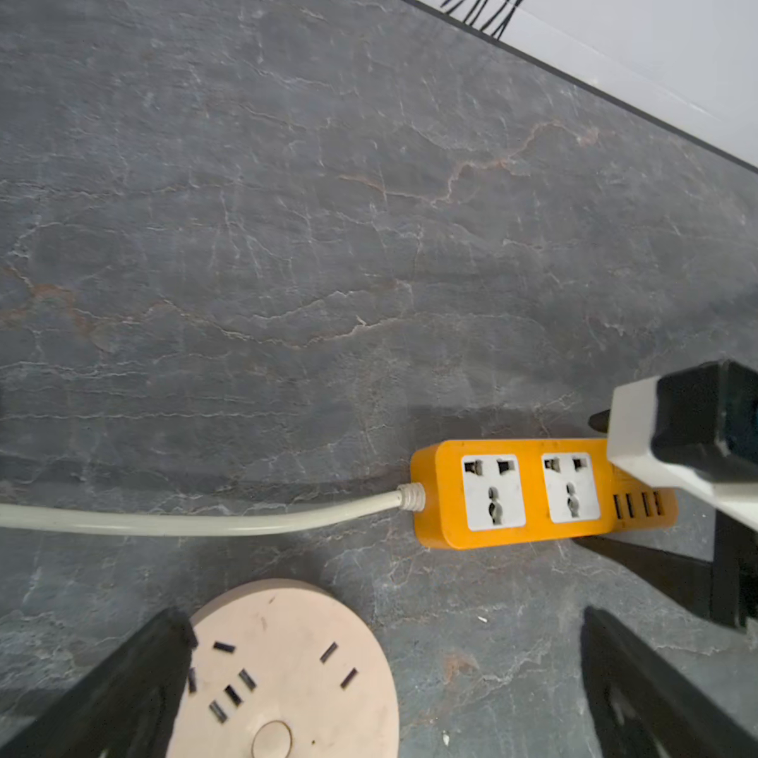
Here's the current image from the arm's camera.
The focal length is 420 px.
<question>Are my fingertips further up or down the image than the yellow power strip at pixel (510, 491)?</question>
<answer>Down</answer>
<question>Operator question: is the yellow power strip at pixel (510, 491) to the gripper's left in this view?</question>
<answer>No</answer>
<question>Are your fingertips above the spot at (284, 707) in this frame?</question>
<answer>Yes</answer>
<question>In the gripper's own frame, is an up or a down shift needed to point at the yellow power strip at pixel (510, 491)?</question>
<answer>Down</answer>
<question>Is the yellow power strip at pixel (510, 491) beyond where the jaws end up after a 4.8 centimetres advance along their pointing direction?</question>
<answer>Yes</answer>
